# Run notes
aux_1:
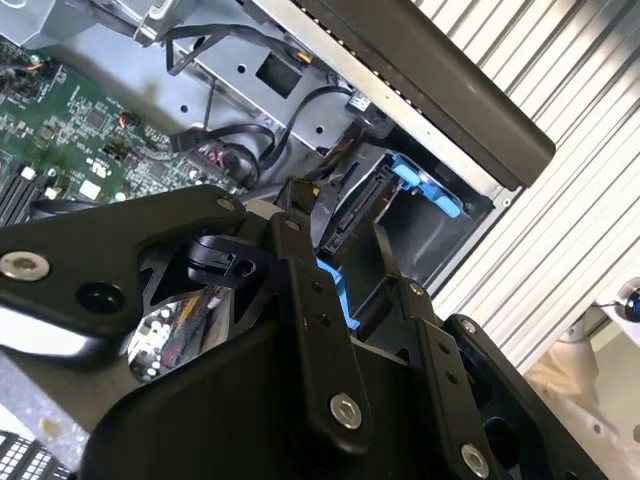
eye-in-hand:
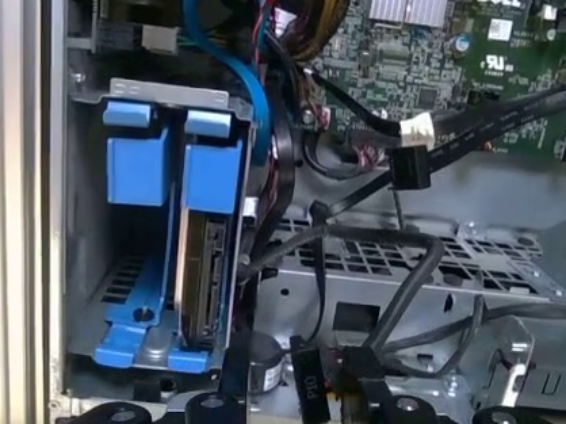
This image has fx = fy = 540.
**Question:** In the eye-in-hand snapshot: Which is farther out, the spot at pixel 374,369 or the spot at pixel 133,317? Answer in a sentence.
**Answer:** Between the spot at pixel 374,369 and the spot at pixel 133,317, the object deeper in the scene is the spot at pixel 133,317.

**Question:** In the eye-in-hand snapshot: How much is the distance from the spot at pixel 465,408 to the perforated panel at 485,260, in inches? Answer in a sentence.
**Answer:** The vector from the spot at pixel 465,408 to the perforated panel at 485,260 has a length of 4.0 inches.

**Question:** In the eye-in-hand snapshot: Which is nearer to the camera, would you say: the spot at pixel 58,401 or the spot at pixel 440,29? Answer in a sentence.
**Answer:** Depth-wise, of the spot at pixel 58,401 and the spot at pixel 440,29, the nearer is the spot at pixel 58,401.

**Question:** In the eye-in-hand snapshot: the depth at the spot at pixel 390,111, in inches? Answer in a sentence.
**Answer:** The spot at pixel 390,111 lies at roughly 13.2 inches from the camera.

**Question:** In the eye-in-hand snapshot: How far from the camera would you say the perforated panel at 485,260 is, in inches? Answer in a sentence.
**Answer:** The distance between the lens and the perforated panel at 485,260 is 13.2 inches.

